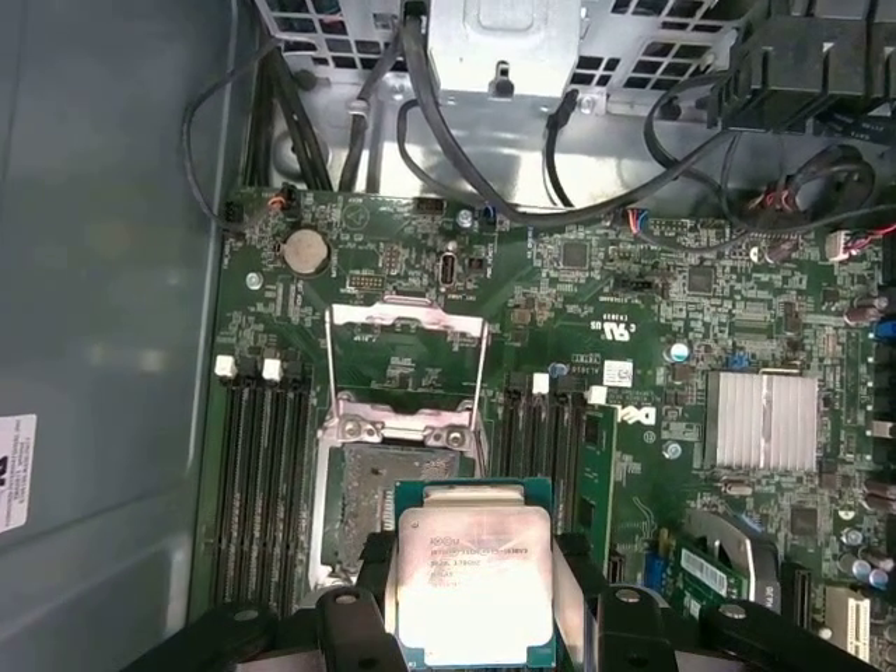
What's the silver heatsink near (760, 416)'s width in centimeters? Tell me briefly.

4.6 cm or so.

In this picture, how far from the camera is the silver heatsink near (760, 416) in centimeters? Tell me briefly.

Around 23.8 cm.

